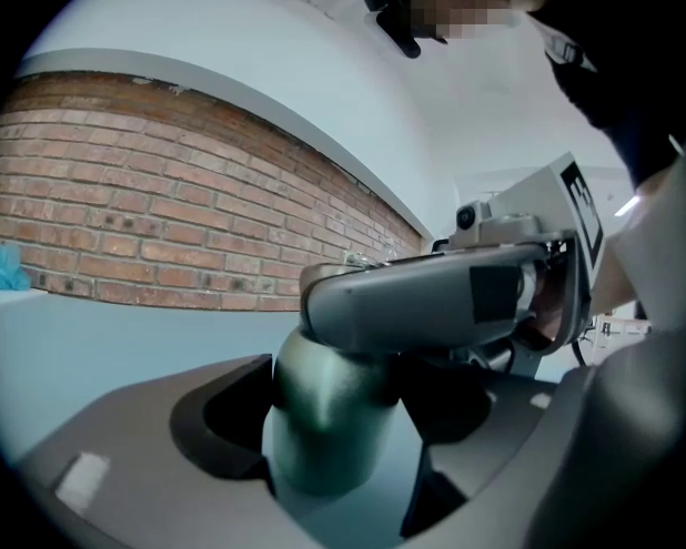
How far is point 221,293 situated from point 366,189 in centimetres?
83.9

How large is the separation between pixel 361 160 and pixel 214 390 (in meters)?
0.799

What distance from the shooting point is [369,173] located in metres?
0.700

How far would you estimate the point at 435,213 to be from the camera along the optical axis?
1.406 meters

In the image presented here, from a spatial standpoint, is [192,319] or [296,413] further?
[192,319]

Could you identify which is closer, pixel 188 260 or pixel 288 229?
pixel 188 260

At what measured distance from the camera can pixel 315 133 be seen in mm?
494

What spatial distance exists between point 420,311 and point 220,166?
602 mm

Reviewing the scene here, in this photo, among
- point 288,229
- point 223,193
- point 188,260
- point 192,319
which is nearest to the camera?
point 192,319

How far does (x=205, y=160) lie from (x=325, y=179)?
1.509ft

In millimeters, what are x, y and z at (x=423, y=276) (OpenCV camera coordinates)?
(24, 1, 49)

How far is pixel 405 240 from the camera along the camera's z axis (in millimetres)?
1254

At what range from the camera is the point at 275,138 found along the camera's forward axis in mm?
490

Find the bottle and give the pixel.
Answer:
(318, 444)

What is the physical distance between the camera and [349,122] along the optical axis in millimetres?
576

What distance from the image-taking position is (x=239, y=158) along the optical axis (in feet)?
1.360

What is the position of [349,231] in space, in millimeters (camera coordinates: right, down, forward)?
(29, -206, 789)

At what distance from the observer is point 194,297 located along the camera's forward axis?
0.357 meters
